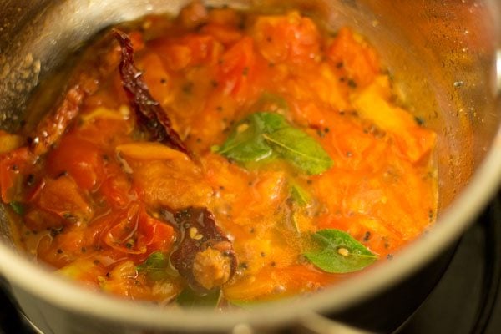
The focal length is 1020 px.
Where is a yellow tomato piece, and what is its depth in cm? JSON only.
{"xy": [393, 120], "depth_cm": 37.3}
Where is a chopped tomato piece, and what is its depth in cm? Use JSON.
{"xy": [286, 37], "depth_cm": 39.2}
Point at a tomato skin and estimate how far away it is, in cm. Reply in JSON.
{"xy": [139, 234], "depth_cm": 34.5}
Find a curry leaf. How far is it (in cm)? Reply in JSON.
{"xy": [275, 144], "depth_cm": 36.0}
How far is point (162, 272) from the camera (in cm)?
33.8
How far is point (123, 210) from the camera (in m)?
0.350
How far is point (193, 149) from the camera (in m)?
0.365
